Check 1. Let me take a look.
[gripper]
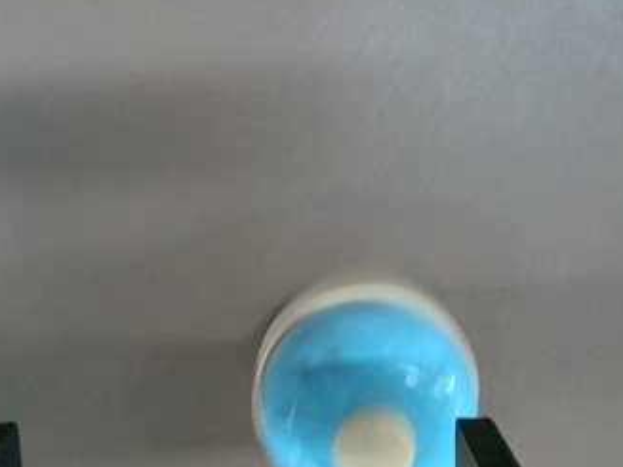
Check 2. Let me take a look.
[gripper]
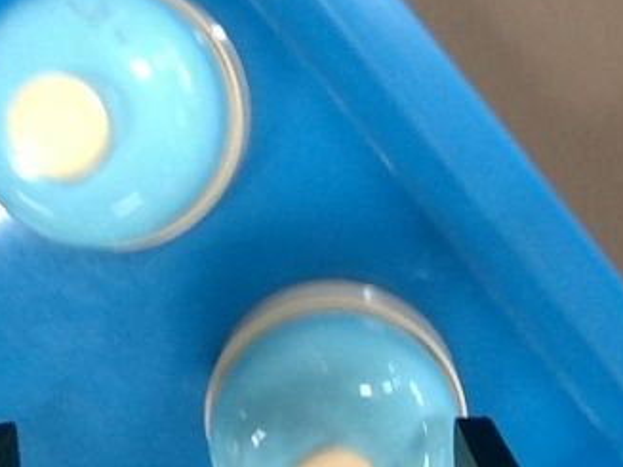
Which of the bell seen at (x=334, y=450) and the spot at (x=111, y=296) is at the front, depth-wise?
The bell seen at (x=334, y=450)

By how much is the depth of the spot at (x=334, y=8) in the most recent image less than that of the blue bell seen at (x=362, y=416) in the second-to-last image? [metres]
0.040 m

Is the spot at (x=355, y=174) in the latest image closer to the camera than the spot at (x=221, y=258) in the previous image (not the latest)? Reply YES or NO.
YES

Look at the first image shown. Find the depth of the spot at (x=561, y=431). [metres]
Roughly 0.233 m

